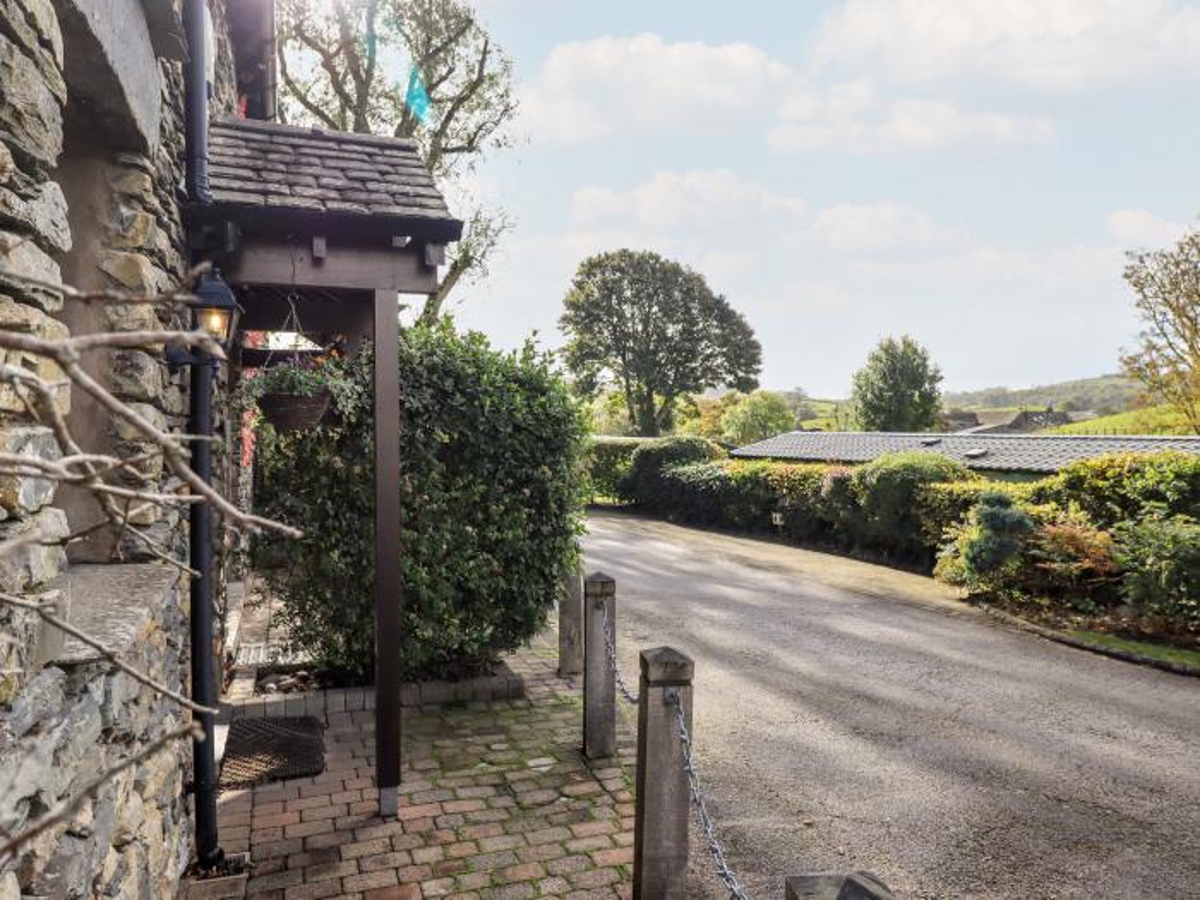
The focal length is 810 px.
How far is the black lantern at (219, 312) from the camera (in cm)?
403.1
